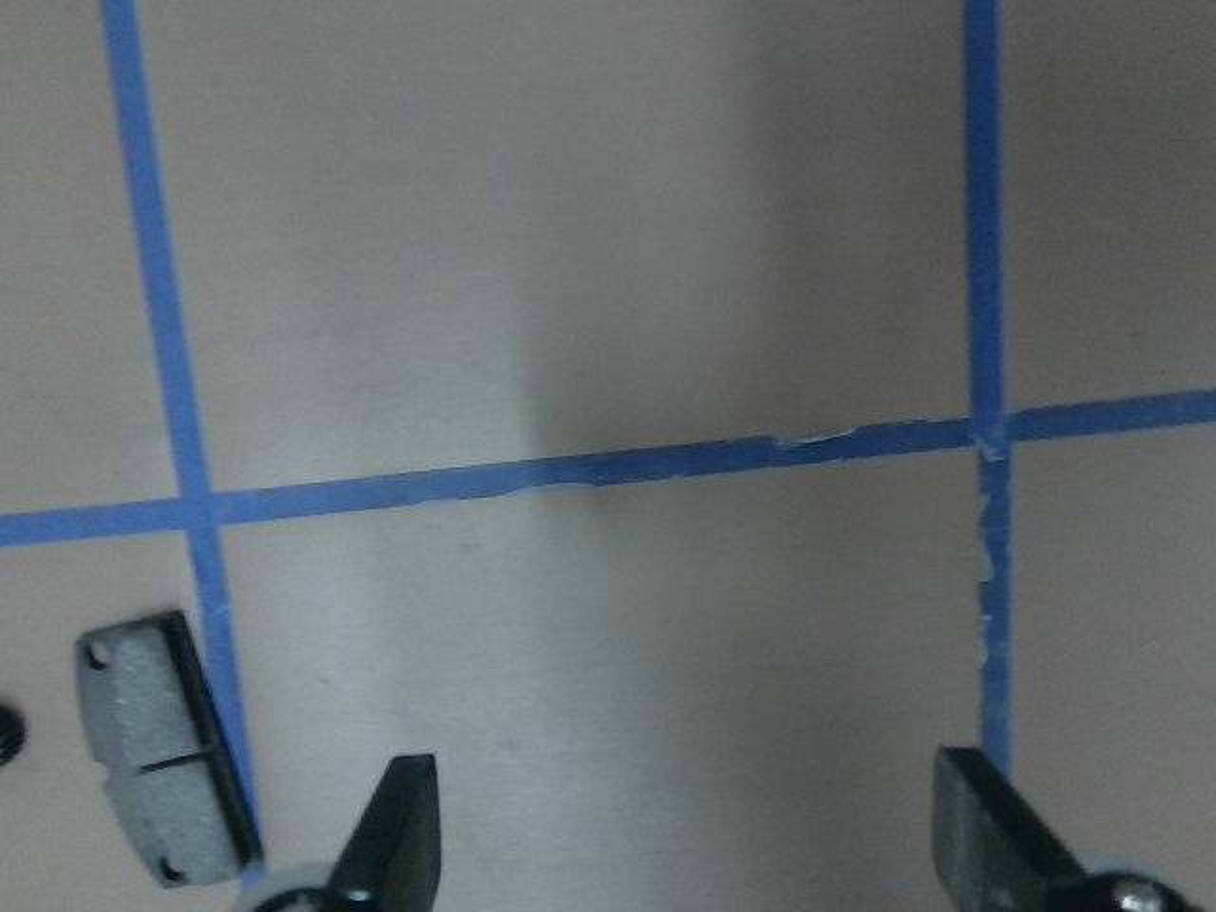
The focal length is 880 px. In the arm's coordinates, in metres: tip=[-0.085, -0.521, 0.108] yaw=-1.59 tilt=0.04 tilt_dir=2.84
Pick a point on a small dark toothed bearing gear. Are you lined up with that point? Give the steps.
Small dark toothed bearing gear: pixel (10, 722)
Going straight down, the gripper lands at: (657, 590)
Gap right in the image: about -0.205 m
Gap up in the image: about -0.040 m
Image right, in the arm's axes = (cos(yaw), sin(yaw)) = (cos(-1.59), sin(-1.59)) = (-0.019, -1.000)
Image up, in the arm's axes = (-sin(yaw), cos(yaw)) = (1.000, -0.019)
Move = gap right * image right + gap up * image up = -0.205 * (-0.019, -1.000) + (-0.040) * (1.000, -0.019) = (-0.036, 0.206) m
Goal = tip + move = (-0.085, -0.521) + (-0.036, 0.206) = (-0.121, -0.315) m
Distance to move = sqrt((-0.036)^2 + 0.206^2) = 0.209 m
Lined up (within 0.02 m)? 0.209 >= 0.02, so no
